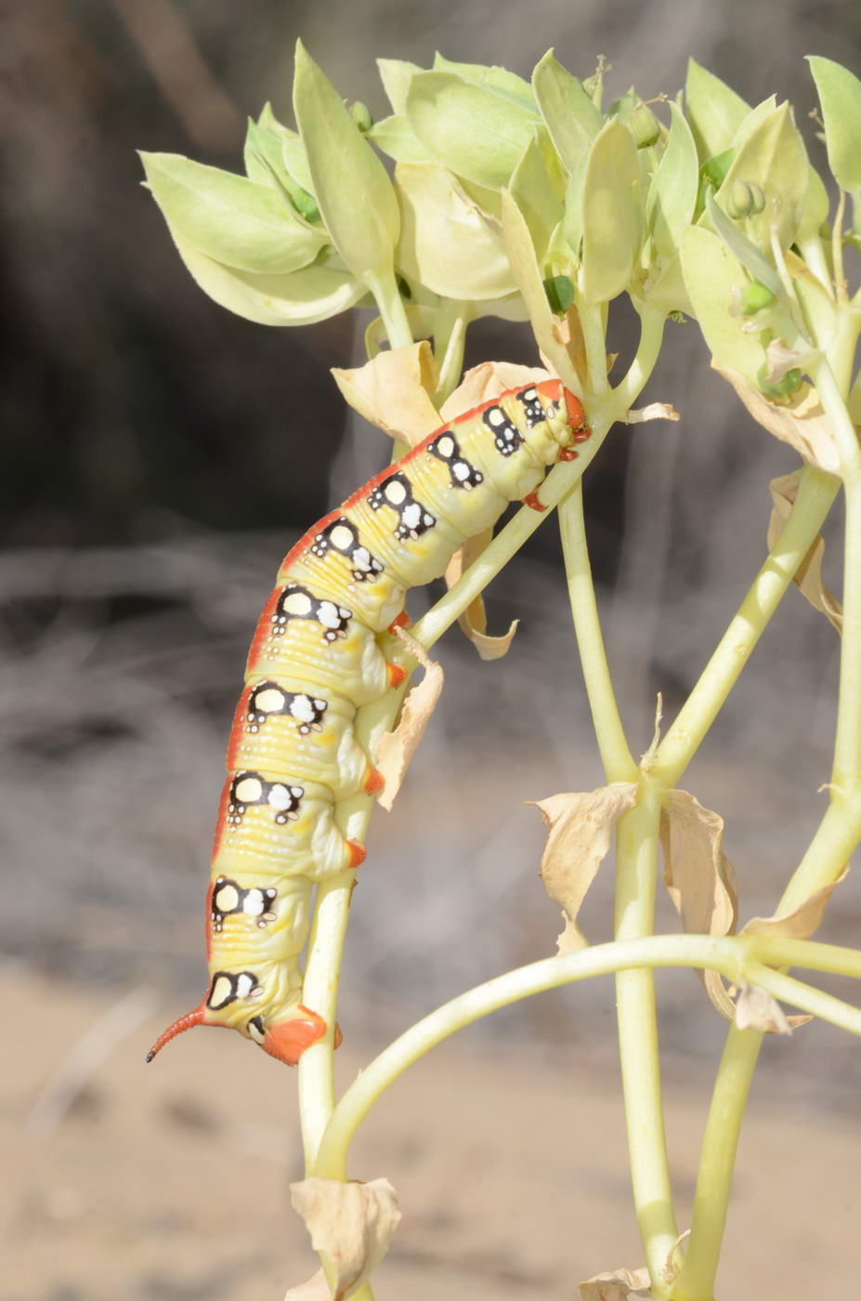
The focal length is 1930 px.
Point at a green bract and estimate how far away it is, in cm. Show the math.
Pixel: (345, 175)
Opposite edges: (298, 45), (381, 273)
Size in the image = √((381 - 298)² + (273 - 45)²) = 243 px
Actual size ≈ 2.2 cm
Depth = focal length · actual size / size in the image = 1930 · 2.2 / 243 = 17.5 cm
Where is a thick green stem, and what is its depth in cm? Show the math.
Pixel: (643, 1034)
Opposite edges: (643, 781), (658, 1296)
Size in the image = √((658 - 643)² + (1296 - 781)²) = 515 px
Actual size ≈ 4.8 cm
Depth = focal length · actual size / size in the image = 1930 · 4.8 / 515 = 18.0 cm
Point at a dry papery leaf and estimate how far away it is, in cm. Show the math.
Pixel: (700, 880)
Opposite edges: (682, 791), (728, 1020)
Size in the image = √((728 - 682)² + (1020 - 791)²) = 234 px
Actual size ≈ 2.2 cm
Depth = focal length · actual size / size in the image = 1930 · 2.2 / 234 = 18.1 cm
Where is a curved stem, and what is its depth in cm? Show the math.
Pixel: (746, 627)
Opposite edges: (662, 781), (828, 477)
Size in the image = √((828 - 662)² + (781 - 477)²) = 346 px
Actual size ≈ 3.2 cm
Depth = focal length · actual size / size in the image = 1930 · 3.2 / 346 = 17.8 cm
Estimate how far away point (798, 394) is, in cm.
17.2
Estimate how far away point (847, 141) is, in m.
0.173
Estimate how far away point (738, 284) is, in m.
0.165
